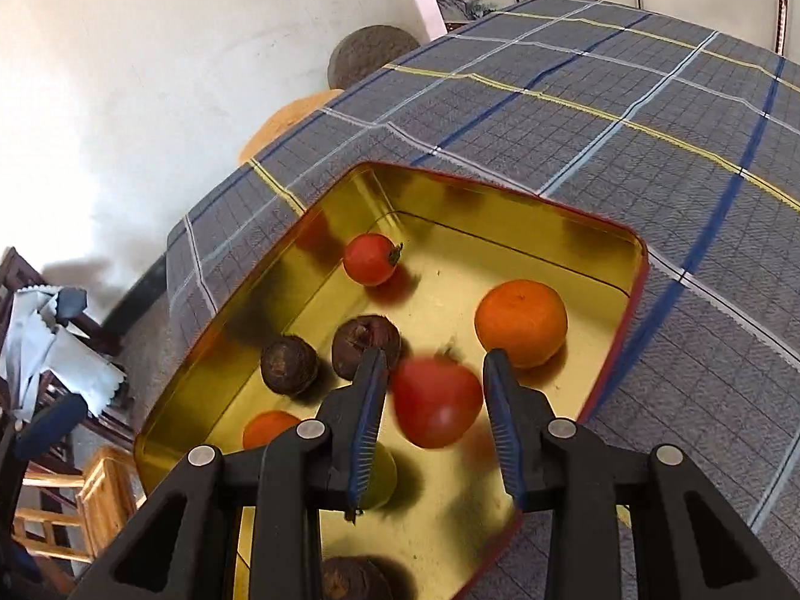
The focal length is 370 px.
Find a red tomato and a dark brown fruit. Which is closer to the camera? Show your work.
Red tomato: at (372, 256), depth: about 20.3 cm
Dark brown fruit: at (362, 332), depth: about 17.6 cm
Depths: 17.6 < 20.3
Answer: dark brown fruit
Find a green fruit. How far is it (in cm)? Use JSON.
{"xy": [382, 483], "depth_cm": 13.6}
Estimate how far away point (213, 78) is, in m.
1.156
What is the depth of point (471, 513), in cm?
13.0
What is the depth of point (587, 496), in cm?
5.2
